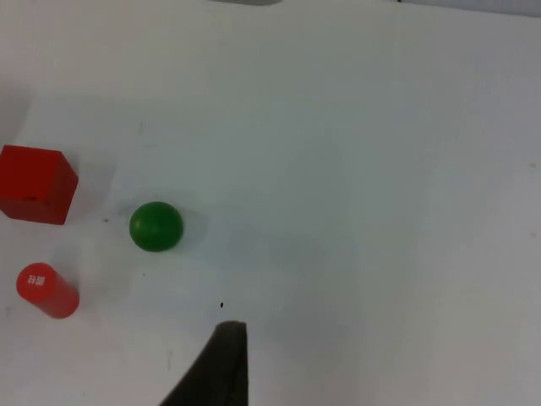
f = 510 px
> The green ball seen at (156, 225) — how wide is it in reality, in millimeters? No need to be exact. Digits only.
44
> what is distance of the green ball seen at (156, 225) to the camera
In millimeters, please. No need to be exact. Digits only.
418
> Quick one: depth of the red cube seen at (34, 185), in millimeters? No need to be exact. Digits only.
417
